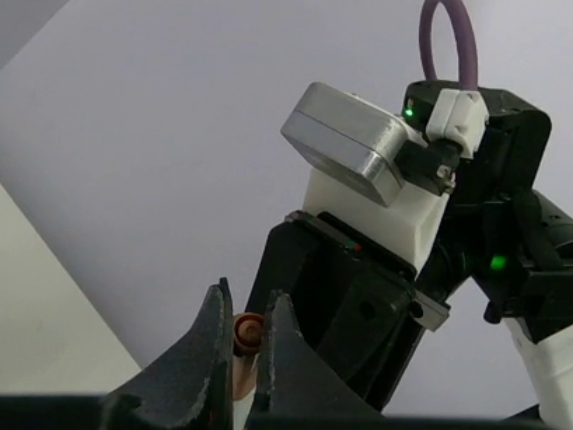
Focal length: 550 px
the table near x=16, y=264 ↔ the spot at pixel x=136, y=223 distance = 175 mm.
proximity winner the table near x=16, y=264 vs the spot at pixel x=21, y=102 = The table near x=16, y=264.
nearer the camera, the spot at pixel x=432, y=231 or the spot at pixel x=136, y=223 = The spot at pixel x=432, y=231.
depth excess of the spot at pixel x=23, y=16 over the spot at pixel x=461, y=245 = 466 mm.
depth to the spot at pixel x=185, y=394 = 77 mm.
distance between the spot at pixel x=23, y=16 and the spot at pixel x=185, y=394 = 826 mm.
